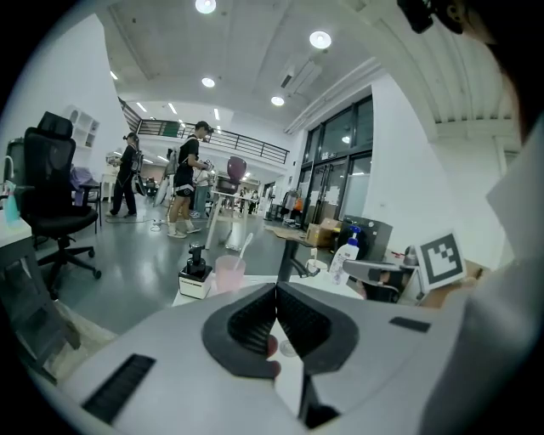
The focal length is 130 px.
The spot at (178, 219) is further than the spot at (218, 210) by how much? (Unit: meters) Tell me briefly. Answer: About 0.90 metres further away.
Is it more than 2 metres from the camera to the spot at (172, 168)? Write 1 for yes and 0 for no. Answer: 0
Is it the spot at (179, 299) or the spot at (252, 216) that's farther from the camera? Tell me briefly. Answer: The spot at (252, 216) is more distant.
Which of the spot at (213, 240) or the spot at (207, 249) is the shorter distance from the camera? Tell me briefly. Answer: Looks like the spot at (207, 249).
